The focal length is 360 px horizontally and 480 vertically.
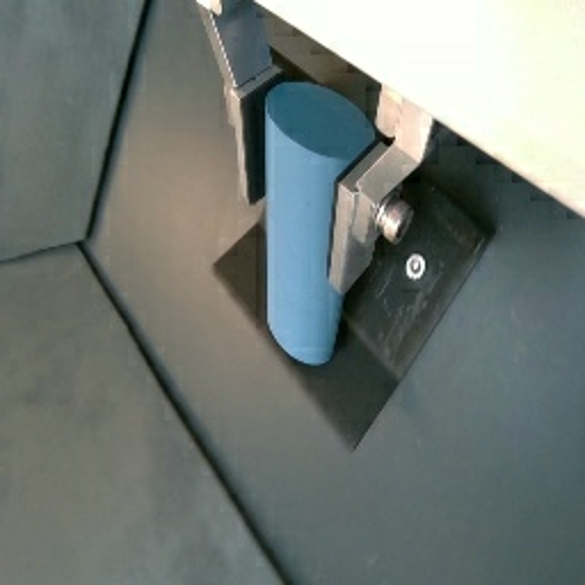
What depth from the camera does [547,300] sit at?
16.7 cm

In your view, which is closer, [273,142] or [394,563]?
[273,142]

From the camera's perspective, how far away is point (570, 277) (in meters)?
0.162

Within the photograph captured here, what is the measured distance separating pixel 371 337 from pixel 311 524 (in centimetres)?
11.6

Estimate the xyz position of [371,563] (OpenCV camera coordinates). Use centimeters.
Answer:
(5.5, 13.1, 22.8)

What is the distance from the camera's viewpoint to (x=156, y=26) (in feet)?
0.941

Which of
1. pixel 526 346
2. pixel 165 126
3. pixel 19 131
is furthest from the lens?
pixel 19 131

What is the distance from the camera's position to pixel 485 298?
0.181 m

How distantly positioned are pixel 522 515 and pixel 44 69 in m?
0.410

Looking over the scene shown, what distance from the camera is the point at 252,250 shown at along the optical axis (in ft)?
0.769

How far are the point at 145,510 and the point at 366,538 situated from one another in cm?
17.0

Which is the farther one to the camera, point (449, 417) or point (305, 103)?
point (449, 417)

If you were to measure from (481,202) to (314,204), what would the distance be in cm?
10.3

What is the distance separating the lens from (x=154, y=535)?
0.270 m

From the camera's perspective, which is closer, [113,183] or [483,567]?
[483,567]

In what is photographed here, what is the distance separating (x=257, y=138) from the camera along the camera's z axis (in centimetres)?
13.9

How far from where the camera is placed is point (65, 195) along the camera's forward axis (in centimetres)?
34.1

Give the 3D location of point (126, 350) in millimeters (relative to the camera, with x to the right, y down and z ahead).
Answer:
(-146, 40, 326)

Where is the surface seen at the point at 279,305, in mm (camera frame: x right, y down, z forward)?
(-3, 4, 165)

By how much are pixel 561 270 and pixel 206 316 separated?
22.8 cm

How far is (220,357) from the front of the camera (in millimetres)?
283

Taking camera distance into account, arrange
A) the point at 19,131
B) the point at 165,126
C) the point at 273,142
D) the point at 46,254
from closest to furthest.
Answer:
the point at 273,142
the point at 165,126
the point at 19,131
the point at 46,254

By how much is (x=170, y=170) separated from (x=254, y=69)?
0.606 feet
